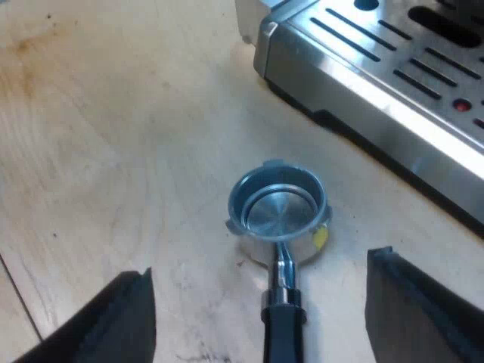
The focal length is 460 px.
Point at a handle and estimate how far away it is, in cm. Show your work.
Position in the image: (283, 321)
Opposite edges: (265, 333), (302, 333)
Size in the image = 302 - 265 = 37 px
Real size ≈ 1.9 cm
Depth = focal length * real size / size in the image = 460 * 1.9 / 37 = 23.6 cm
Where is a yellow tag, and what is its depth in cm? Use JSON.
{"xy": [320, 237], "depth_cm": 27.1}
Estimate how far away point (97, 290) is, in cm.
29.8
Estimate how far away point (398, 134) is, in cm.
28.7
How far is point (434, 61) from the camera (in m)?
0.30
